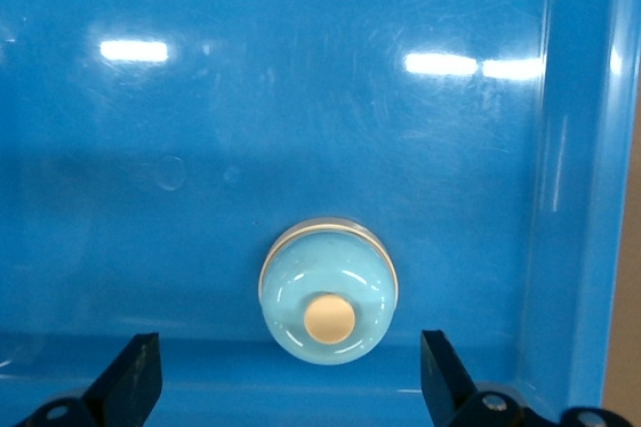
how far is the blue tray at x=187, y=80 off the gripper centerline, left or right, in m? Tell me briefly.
0.049 metres left, more or less.
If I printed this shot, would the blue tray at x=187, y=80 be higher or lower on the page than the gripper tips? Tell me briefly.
In the shot, the blue tray at x=187, y=80 appears higher than the gripper tips.
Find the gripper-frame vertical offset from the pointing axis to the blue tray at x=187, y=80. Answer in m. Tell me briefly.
It's 0.100 metres up in the gripper's frame.
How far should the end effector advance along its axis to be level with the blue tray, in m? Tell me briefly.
It's 0.052 metres.
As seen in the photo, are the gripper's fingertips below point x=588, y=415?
No.
